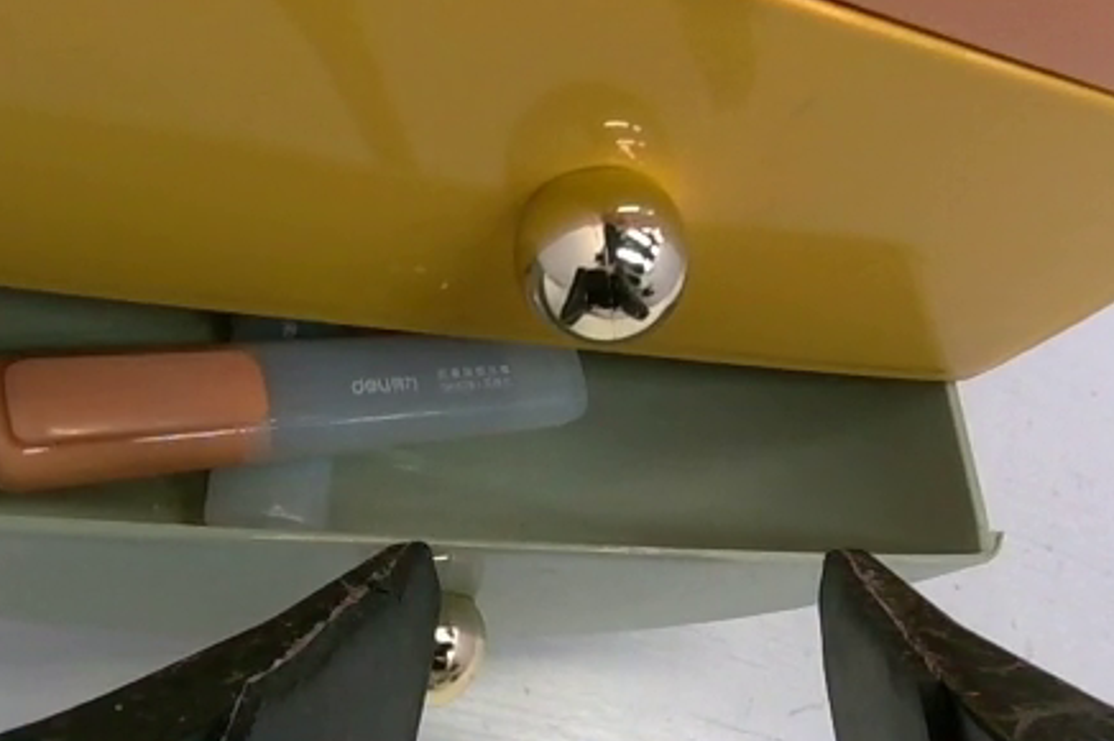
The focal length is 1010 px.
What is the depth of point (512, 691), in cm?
24.4
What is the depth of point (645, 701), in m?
0.260
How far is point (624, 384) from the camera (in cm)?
21.6
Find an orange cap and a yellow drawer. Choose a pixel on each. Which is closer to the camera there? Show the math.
Orange cap: pixel (57, 422), depth ≈ 16.0 cm
Yellow drawer: pixel (274, 75), depth ≈ 9.5 cm
Depths: 9.5 < 16.0
Answer: yellow drawer
